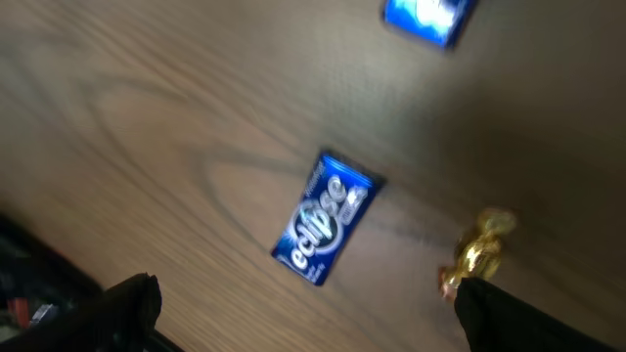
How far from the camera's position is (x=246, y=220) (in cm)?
22.7

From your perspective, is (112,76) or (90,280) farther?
(90,280)

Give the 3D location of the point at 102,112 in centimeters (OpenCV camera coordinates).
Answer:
(-16.5, -5.2, 25.1)

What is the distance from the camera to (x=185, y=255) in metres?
0.25

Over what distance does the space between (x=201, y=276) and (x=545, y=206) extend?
235 mm

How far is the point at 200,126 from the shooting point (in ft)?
0.73

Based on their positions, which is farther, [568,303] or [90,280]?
[90,280]

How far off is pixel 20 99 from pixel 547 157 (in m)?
0.40

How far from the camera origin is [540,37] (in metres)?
0.15

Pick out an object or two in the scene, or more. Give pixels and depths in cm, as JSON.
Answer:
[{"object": "blue candy packet", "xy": [325, 217], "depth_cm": 18.2}]

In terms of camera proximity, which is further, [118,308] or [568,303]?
[568,303]

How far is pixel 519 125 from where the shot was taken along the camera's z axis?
0.16 metres

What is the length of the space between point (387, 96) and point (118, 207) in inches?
9.21

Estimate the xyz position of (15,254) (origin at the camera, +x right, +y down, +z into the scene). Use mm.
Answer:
(-279, 71, 300)

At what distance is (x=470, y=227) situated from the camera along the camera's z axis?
0.584 ft

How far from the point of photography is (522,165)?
0.16 m

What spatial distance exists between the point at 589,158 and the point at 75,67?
344mm

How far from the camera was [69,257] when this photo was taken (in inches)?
12.03
